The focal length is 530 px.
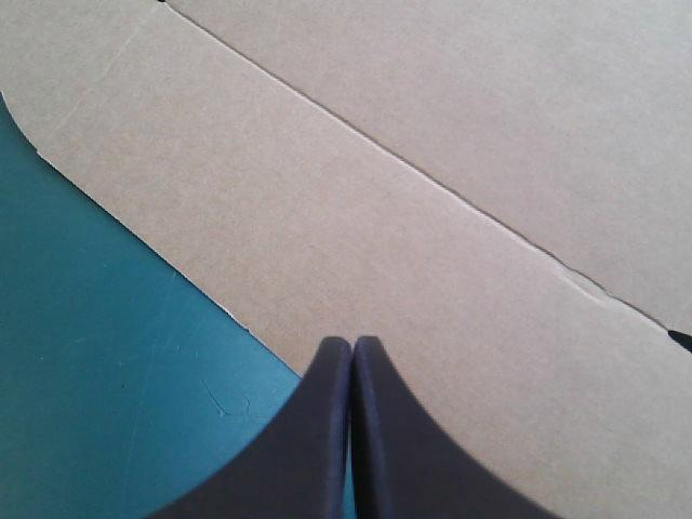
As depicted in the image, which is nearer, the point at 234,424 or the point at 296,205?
the point at 234,424

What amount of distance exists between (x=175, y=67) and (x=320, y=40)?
0.257 ft

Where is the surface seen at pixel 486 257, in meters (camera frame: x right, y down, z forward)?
(0.063, 0.011, 0.239)

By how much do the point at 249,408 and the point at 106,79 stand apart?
184 mm

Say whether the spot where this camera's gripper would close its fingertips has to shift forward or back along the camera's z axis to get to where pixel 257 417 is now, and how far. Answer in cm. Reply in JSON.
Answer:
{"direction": "forward", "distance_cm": 8.8}

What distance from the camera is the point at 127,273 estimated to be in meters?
0.24

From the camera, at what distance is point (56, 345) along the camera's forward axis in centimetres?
22.3

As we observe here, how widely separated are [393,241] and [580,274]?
0.08 m

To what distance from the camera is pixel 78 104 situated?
27.2 centimetres

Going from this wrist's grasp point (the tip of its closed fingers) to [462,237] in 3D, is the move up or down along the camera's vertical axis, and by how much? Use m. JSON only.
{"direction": "up", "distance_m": 0.031}

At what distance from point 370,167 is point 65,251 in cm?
14.4

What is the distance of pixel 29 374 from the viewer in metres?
0.22

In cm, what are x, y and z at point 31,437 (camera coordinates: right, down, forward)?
(-12.1, 7.9, 20.9)

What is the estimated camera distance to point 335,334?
224mm

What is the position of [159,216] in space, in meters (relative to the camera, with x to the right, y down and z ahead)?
(-0.085, -0.008, 0.247)

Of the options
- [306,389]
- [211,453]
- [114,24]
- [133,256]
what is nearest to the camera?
[306,389]

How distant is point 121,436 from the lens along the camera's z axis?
20.9cm

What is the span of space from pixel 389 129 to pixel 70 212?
6.14 inches

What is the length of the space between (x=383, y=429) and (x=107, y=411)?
0.557 feet

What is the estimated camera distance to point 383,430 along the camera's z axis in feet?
0.27

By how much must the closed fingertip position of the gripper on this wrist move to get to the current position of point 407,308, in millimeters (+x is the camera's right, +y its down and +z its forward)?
(25, 0, 107)

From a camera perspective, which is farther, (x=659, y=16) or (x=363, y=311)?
(x=659, y=16)

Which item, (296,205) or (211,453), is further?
(296,205)

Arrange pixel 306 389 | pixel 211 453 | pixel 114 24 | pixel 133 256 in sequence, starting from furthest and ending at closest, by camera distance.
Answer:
pixel 114 24
pixel 133 256
pixel 211 453
pixel 306 389

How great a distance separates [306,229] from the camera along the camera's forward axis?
9.59 inches

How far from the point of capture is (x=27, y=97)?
273 millimetres

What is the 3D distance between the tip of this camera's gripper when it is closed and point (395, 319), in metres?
0.11
